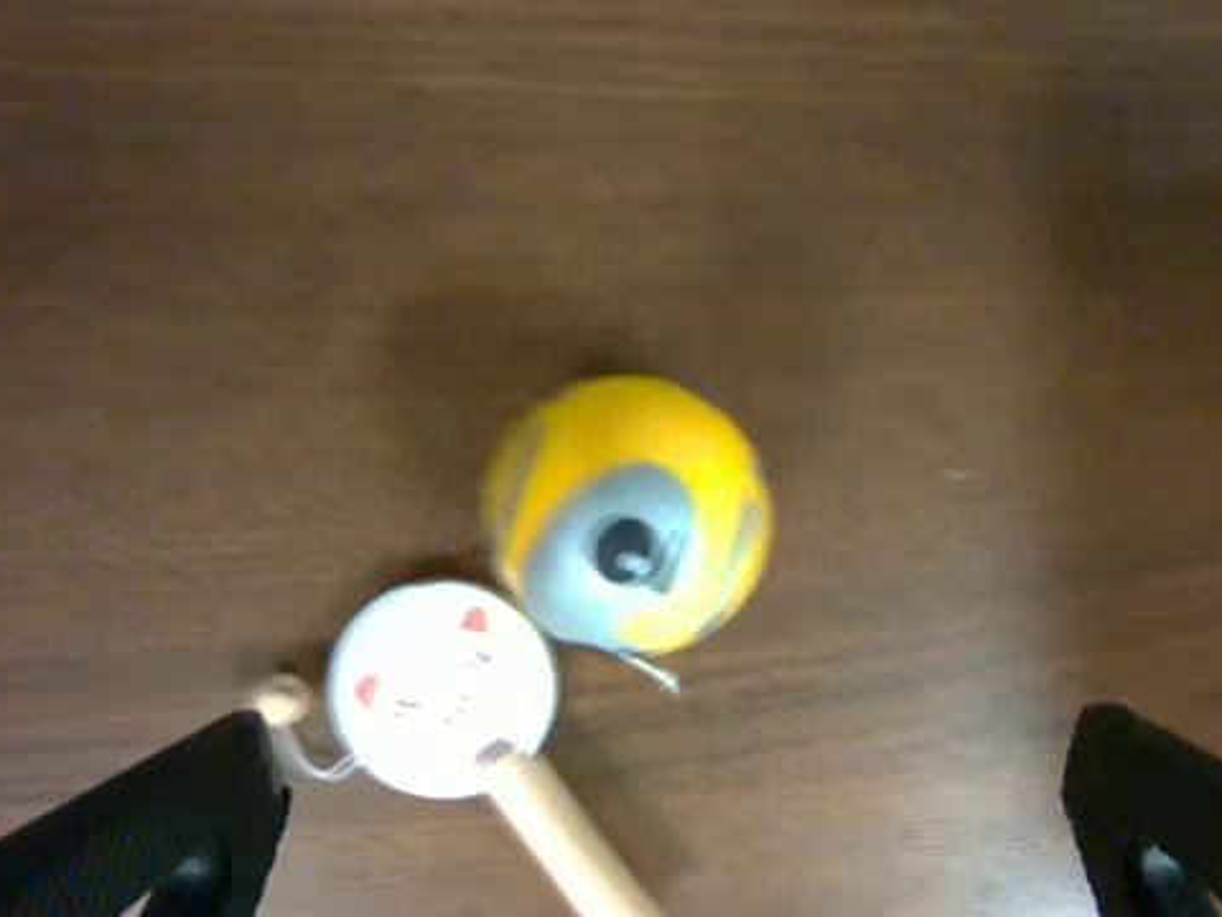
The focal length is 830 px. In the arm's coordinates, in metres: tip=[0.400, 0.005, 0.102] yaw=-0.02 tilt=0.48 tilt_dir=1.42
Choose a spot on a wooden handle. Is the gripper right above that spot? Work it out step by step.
Wooden handle: pixel (530, 793)
Going straight down, the gripper lands at: (655, 646)
Offset right in the picture ≈ -0.027 m
Offset up in the picture ≈ -0.042 m
Picture right, in the arm's axes = (cos(yaw), sin(yaw)) = (cos(-0.02), sin(-0.02)) = (1.000, -0.020)
Picture up, in the arm's axes = (-sin(yaw), cos(yaw)) = (0.020, 1.000)
Move = offset right × picture right + offset up × picture up = -0.027 × (1.000, -0.020) + (-0.042) × (0.020, 1.000) = (-0.028, -0.041) m
Goal = tip + move = (0.400, 0.005) + (-0.028, -0.041) = (0.372, -0.036) m
Length of the move = √((-0.028)² + (-0.041)²) = 0.050 m
Lined up (within 0.02 m)? 0.050 ≥ 0.02, so no
